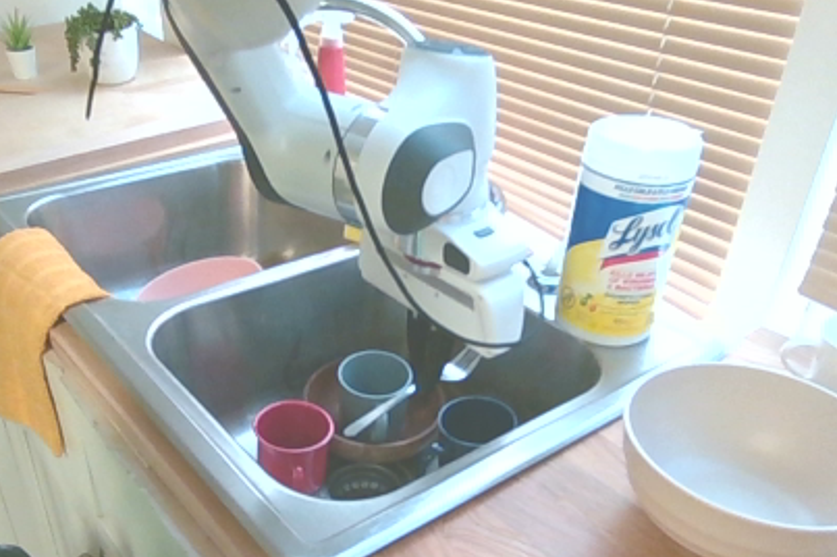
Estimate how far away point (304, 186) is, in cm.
64.7
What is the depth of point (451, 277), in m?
0.719
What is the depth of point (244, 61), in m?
0.577
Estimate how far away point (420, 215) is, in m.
0.619
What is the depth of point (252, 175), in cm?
67.9
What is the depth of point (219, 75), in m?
0.577
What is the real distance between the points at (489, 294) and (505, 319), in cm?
3.1
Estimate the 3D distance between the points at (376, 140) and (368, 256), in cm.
23.7
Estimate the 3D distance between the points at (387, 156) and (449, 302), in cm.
19.3
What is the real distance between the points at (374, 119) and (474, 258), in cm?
14.9
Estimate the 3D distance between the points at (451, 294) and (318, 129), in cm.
20.4
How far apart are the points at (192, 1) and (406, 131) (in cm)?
20.2
